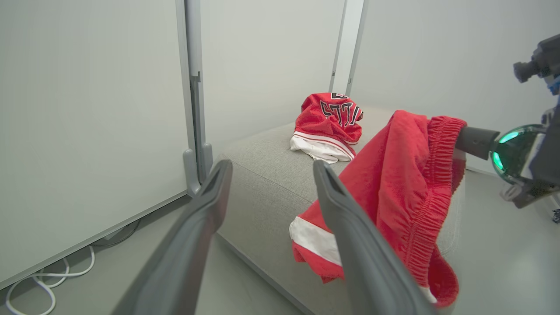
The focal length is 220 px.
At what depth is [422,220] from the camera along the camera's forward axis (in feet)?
0.541

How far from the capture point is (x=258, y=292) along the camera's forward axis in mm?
558

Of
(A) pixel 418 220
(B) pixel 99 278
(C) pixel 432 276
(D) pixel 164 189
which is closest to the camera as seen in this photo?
(A) pixel 418 220

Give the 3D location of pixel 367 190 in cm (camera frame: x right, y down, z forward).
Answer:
(8.8, 4.0, 21.4)

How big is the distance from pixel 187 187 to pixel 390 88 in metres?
1.222

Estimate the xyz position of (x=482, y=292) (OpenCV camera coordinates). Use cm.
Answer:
(56.6, 39.6, 56.1)

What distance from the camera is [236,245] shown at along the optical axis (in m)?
0.536

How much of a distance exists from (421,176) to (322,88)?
4.363 feet

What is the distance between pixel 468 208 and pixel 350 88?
92.1cm

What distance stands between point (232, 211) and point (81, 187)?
15.64 inches

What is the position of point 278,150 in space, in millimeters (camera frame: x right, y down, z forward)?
(-2, -1, 519)

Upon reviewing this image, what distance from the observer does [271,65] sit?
0.956 m

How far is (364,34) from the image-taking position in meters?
1.262

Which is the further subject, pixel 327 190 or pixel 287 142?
pixel 287 142

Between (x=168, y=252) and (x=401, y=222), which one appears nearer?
(x=168, y=252)

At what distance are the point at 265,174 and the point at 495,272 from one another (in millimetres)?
785

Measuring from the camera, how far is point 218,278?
58.7cm

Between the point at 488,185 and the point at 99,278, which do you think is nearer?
the point at 99,278

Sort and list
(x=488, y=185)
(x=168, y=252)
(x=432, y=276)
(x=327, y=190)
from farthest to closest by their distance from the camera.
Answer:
(x=488, y=185), (x=432, y=276), (x=327, y=190), (x=168, y=252)

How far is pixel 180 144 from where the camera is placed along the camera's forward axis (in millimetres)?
726

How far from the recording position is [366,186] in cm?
21.5

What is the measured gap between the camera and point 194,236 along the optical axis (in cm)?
6.6

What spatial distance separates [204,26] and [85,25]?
1.013ft
